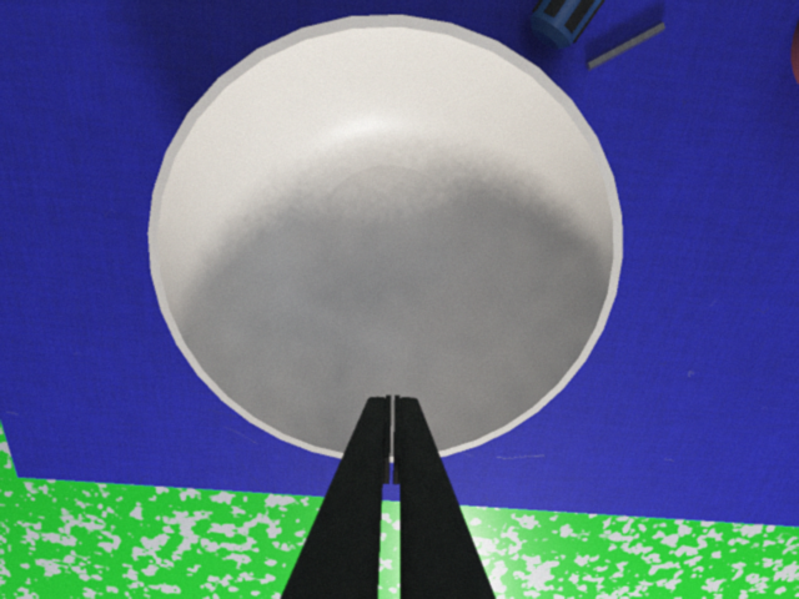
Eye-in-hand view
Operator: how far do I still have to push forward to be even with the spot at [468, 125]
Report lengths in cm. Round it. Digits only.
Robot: 10
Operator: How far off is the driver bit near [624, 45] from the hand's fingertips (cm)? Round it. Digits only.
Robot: 17
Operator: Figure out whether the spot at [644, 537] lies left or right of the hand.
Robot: right
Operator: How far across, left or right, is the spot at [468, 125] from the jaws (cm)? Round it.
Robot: right: 3
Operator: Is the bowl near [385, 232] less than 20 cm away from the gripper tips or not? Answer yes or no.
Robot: Yes.
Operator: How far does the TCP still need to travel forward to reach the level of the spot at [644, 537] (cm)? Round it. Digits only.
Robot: 12
